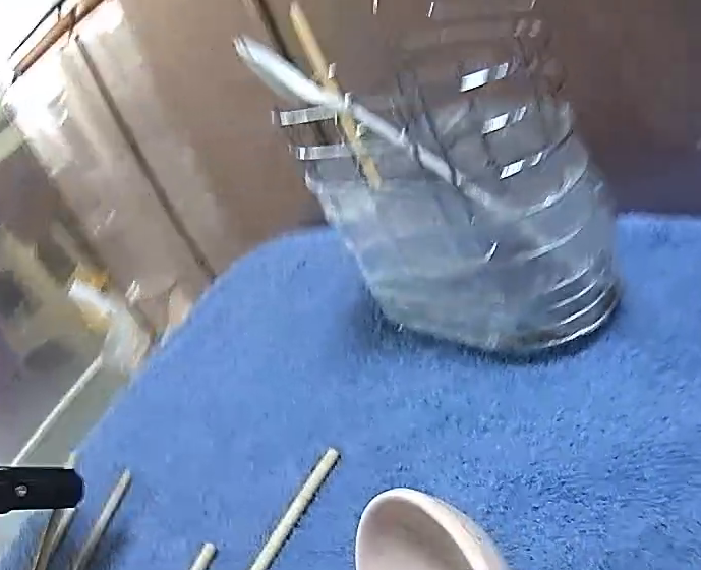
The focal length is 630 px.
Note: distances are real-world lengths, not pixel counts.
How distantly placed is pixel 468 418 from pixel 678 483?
0.319 ft

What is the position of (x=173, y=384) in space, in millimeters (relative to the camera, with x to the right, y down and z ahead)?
(-121, 61, 410)

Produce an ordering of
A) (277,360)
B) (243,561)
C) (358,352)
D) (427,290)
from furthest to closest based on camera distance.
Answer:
(277,360), (358,352), (427,290), (243,561)

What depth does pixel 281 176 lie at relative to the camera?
0.508m

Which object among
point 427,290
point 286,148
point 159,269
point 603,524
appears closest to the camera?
point 603,524

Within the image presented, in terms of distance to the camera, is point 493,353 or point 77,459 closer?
point 493,353

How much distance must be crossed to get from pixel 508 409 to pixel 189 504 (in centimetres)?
16.9

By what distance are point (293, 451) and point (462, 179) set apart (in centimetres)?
15.2

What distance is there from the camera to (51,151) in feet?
2.403

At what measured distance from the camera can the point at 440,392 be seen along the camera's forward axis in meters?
0.283

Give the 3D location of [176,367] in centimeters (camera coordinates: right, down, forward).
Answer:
(-12.3, 5.2, 42.8)

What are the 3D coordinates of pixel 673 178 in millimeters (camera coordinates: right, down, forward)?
(169, -65, 306)

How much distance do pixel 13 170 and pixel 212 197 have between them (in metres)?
0.637

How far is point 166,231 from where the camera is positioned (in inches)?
26.79

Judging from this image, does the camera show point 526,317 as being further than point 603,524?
Yes

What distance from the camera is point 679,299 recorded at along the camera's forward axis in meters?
0.262

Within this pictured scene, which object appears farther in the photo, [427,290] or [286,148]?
[286,148]

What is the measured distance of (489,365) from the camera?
28.3 cm

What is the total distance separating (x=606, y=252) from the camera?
0.829ft

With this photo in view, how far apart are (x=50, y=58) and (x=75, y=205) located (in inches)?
9.17

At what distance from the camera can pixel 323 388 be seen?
0.328 metres

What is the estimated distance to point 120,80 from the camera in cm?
55.2

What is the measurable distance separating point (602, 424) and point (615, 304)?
0.214 ft
